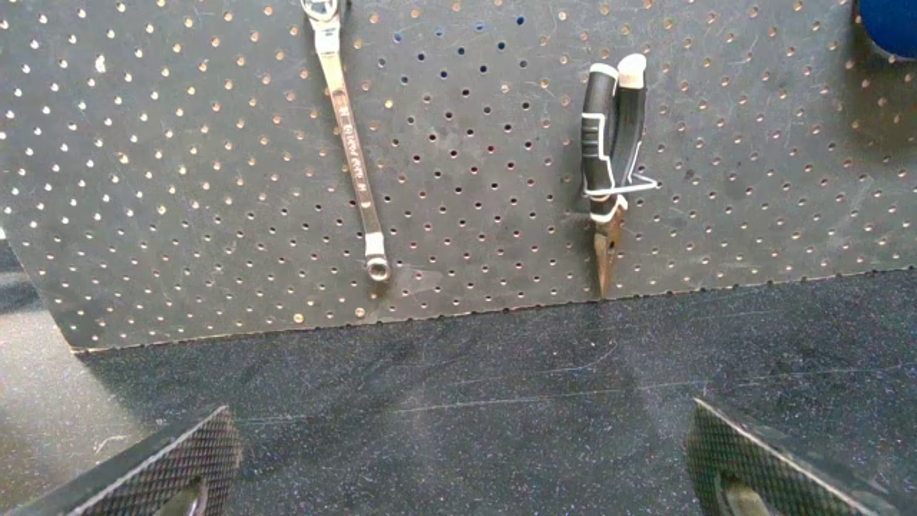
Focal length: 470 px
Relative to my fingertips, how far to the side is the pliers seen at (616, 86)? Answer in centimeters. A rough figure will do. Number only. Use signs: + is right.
9
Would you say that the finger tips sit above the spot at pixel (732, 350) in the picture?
no
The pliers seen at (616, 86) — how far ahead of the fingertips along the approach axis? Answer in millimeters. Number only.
238
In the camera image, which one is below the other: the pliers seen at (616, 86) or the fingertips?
the fingertips
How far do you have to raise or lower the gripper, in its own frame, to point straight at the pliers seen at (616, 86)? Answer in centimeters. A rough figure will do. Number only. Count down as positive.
-4
